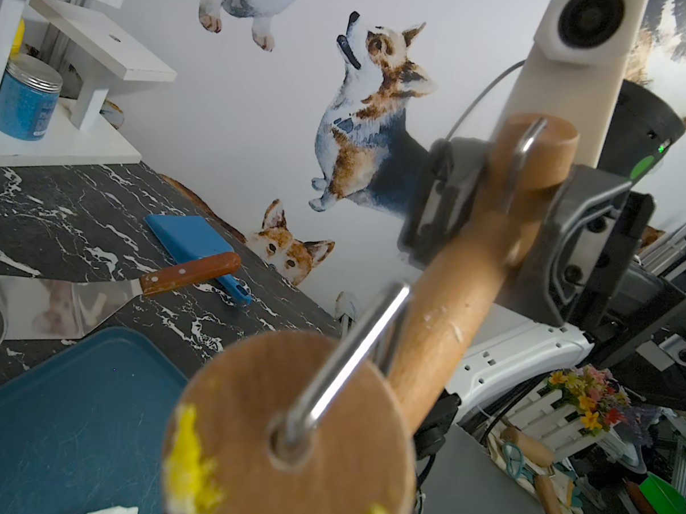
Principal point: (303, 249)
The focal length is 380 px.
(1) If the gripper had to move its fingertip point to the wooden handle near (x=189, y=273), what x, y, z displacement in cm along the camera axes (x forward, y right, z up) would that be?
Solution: (42.0, -14.1, 1.5)
